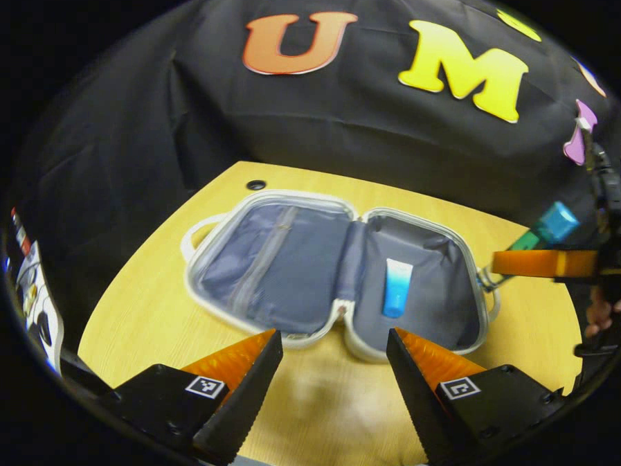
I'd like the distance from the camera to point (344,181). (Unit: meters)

0.563 m

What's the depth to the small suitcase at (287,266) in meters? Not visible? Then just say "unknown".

0.294 m

